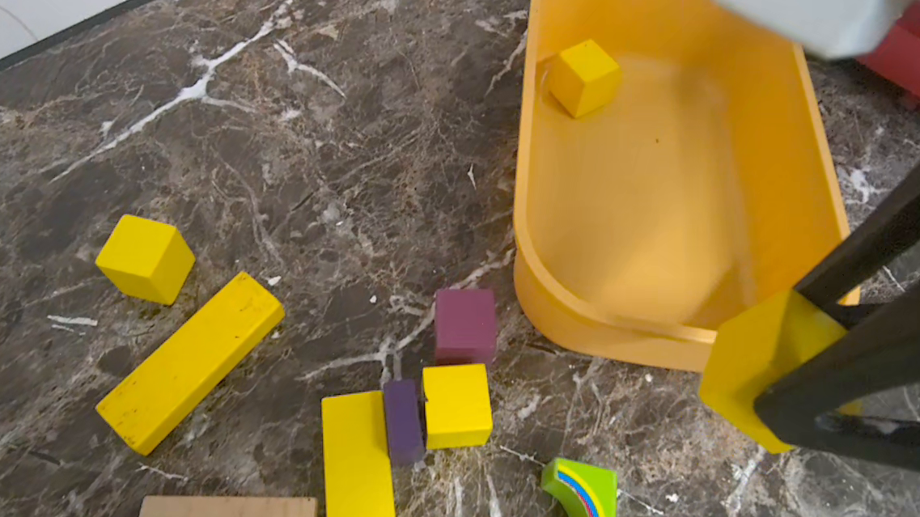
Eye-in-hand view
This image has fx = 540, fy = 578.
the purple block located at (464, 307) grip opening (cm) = 3.0
